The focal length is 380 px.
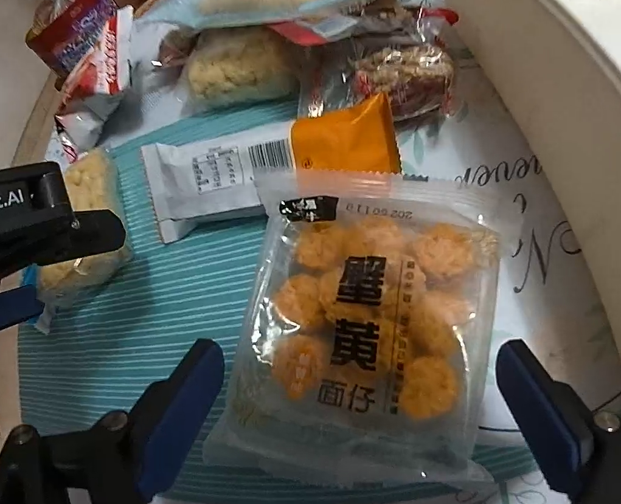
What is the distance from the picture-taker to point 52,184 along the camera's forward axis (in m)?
0.098

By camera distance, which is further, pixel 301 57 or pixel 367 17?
pixel 301 57

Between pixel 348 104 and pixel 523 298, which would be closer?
pixel 523 298

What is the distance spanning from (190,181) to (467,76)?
16.0cm

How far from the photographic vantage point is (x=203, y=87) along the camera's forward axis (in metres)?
0.206

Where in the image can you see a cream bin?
[559, 161]

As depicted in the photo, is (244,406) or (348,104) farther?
(348,104)

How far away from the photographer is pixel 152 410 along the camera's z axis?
0.258 ft

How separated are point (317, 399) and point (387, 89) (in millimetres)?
138

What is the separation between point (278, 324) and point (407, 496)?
0.295 ft

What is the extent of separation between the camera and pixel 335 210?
0.144 metres

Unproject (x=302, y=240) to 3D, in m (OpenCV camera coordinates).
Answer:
(-0.003, -0.004, 0.143)

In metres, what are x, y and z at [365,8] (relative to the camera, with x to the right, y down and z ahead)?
(0.026, -0.131, 0.169)

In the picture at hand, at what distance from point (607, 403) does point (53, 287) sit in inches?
11.67

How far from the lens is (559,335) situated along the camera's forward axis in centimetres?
12.7

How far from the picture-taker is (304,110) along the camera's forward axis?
178 mm

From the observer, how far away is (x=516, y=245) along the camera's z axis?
0.145 m

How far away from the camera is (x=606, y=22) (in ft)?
0.536
